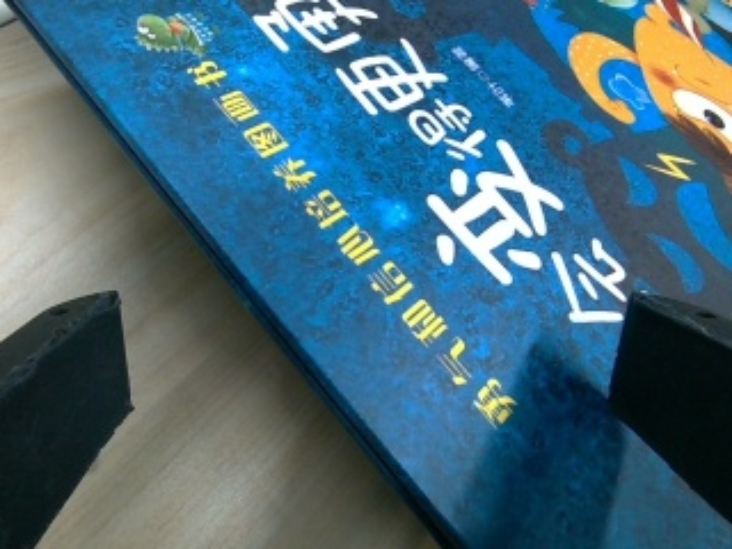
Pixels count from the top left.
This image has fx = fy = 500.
How far away from the viewer does the surface at (62, 435) sit in metres? Answer: 0.061 meters
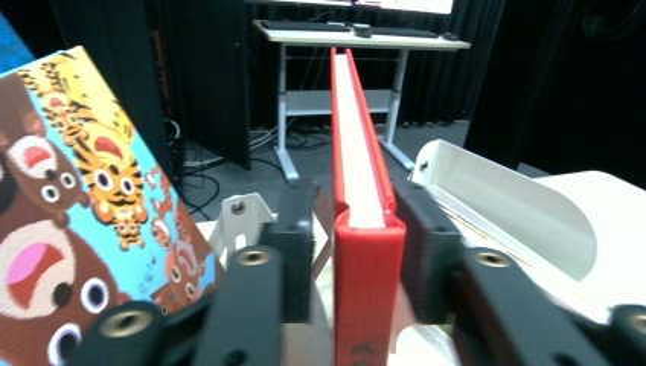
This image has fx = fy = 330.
How far away from the viewer does the colourful animal picture book seen at (84, 206) sit in metres? Answer: 0.117 meters
